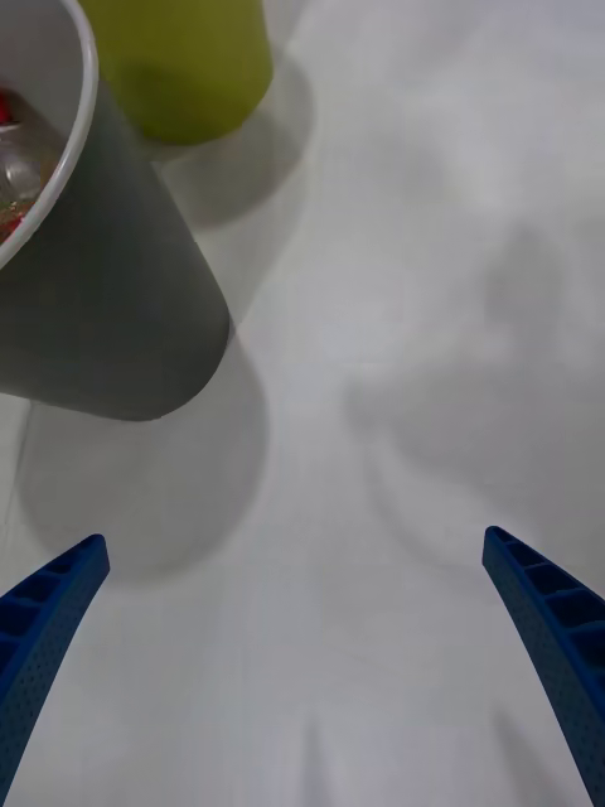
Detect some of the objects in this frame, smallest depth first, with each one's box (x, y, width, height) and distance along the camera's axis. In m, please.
- gray cup: [0, 0, 229, 420], 0.257 m
- yellow-green cup: [81, 0, 191, 144], 0.402 m

